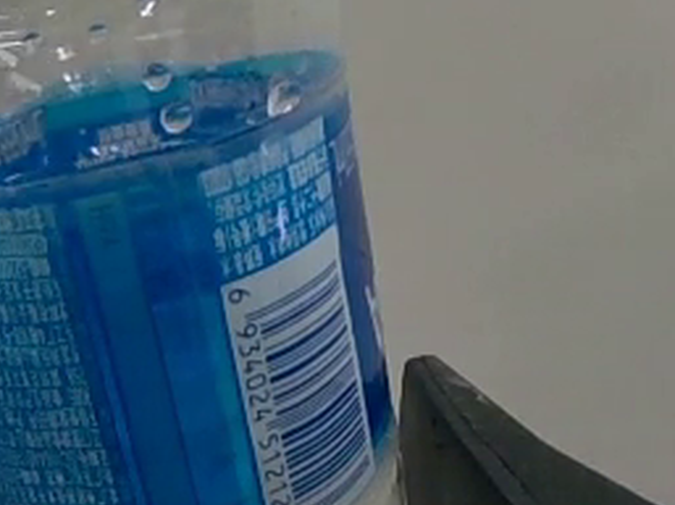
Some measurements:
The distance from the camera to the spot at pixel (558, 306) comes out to 560 millimeters.
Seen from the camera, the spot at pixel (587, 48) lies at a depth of 536 millimeters.
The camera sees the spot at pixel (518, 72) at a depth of 562 millimeters.
